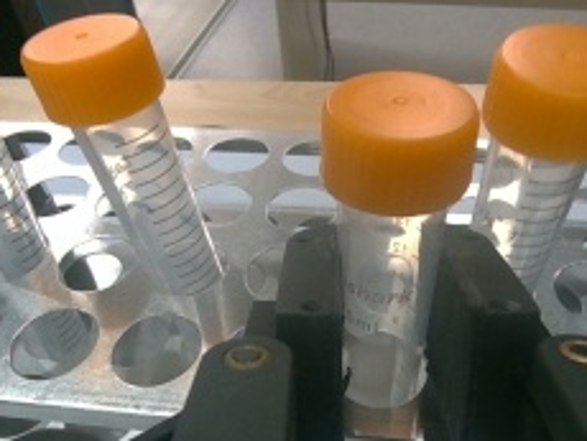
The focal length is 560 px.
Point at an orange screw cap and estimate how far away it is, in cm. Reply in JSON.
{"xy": [90, 67], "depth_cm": 8.8}
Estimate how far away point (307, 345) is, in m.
0.076
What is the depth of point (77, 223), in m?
0.142
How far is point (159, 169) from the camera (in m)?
0.106
